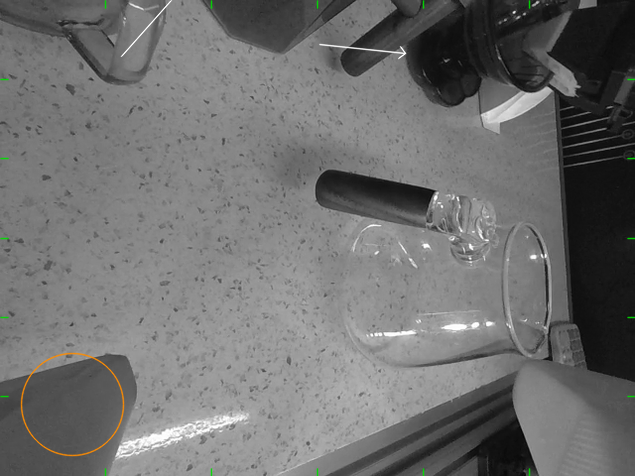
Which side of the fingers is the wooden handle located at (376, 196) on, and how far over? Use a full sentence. The lateral shift required before the jaws line up with the wooden handle located at (376, 196) is 2.7 centimeters to the right.
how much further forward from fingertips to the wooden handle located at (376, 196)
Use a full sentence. The approach depth from the fingertips to the wooden handle located at (376, 196) is about 11.9 centimeters.
